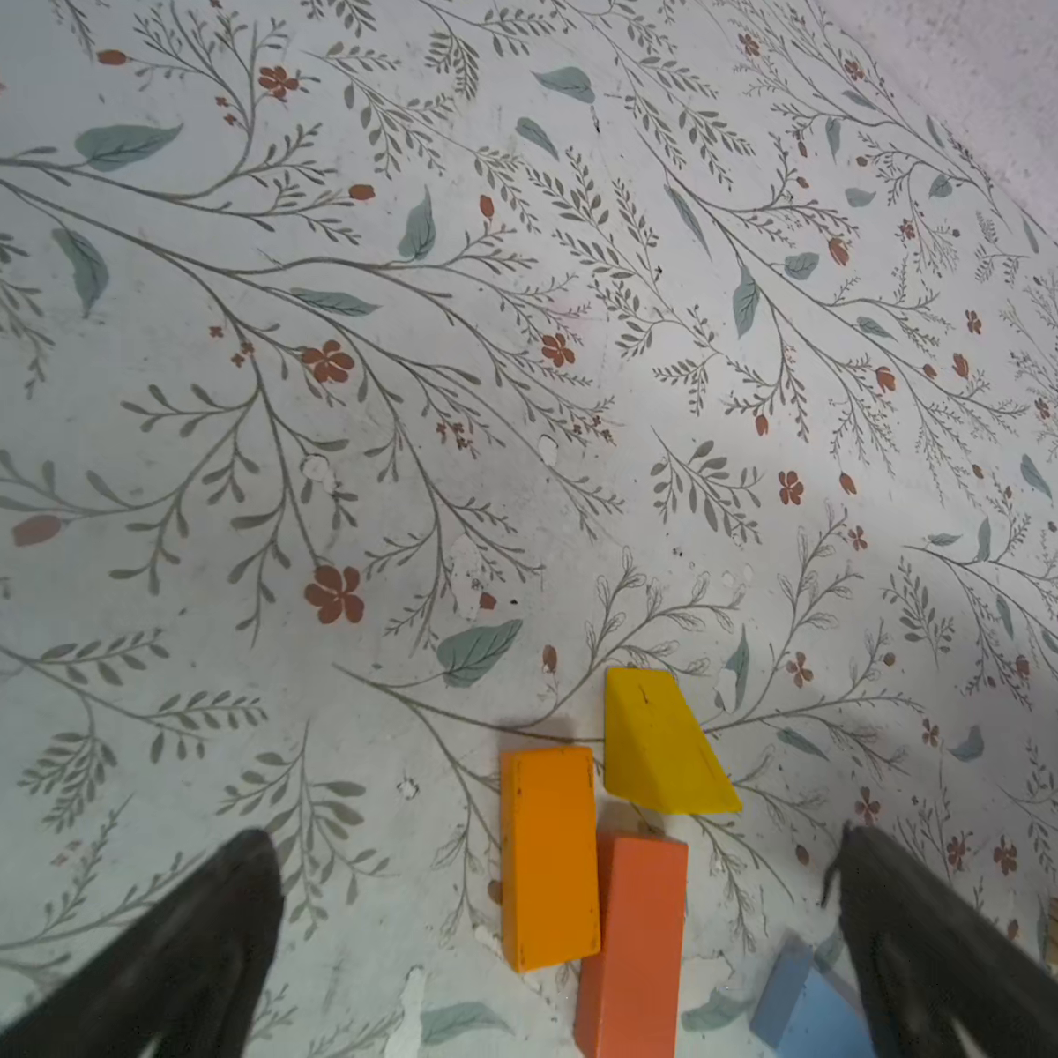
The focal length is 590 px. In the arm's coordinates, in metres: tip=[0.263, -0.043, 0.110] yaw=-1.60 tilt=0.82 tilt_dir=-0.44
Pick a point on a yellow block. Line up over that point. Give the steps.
Yellow block: at (665, 773)
Where the gripper would land: (426, 782)
Error right in the image ≈ 0.069 m
Error up in the image ≈ 0.002 m
Image right, in the arm's axes = (cos(yaw), sin(yaw)) = (cos(-1.60), sin(-1.60)) = (-0.029, -1.000)
Image up, in the arm's axes = (-sin(yaw), cos(yaw)) = (1.000, -0.029)
Move = error right × image right + error up × image up = 0.069 × (-0.029, -1.000) + 0.002 × (1.000, -0.029) = (0.000, -0.069) m
Goal = tip + move = (0.263, -0.043) + (0.000, -0.069) = (0.263, -0.112) m
Length of the move = √(0.000² + (-0.069)²) = 0.069 m
Lined up already (within 0.02 m)? 0.069 ≥ 0.02, so no
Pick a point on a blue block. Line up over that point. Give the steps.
Blue block: at (806, 1019)
Where the gripper would land: (426, 782)
Error right in the image ≈ 0.136 m
Error up in the image ≈ -0.080 m
Image right, in the arm's axes = (cos(yaw), sin(yaw)) = (cos(-1.60), sin(-1.60)) = (-0.029, -1.000)
Image up, in the arm's axes = (-sin(yaw), cos(yaw)) = (1.000, -0.029)
Move = error right × image right + error up × image up = 0.136 × (-0.029, -1.000) + (-0.080) × (1.000, -0.029) = (-0.084, -0.134) m
Goal = tip + move = (0.263, -0.043) + (-0.084, -0.134) = (0.179, -0.177) m
Length of the move = √((-0.084)² + (-0.134)²) = 0.158 m
Lined up already (within 0.02 m)? 0.158 ≥ 0.02, so no
